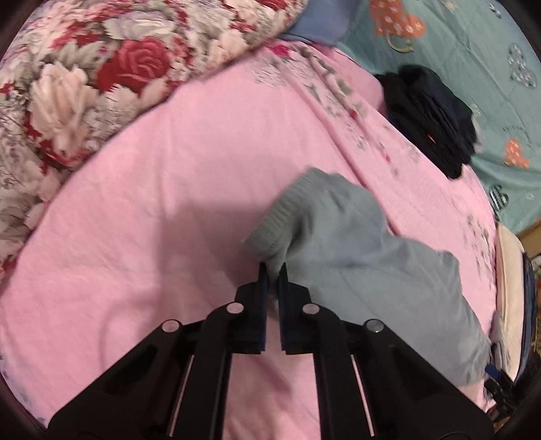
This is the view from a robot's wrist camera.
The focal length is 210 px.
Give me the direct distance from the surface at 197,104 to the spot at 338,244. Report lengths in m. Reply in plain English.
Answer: I get 0.207 m.
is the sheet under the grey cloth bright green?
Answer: no, the sheet under it is mostly pink.
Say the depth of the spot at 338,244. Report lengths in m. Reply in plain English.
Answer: 0.154 m or so.
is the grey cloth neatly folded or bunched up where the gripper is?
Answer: it's bunched up and rumpled by the gripper.
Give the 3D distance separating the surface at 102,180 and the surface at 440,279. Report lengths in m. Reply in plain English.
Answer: Somewhere around 0.393 m.
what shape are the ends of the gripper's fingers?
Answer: they're narrow and taper to points.
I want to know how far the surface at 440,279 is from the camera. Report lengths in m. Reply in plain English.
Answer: It's about 0.199 m away.
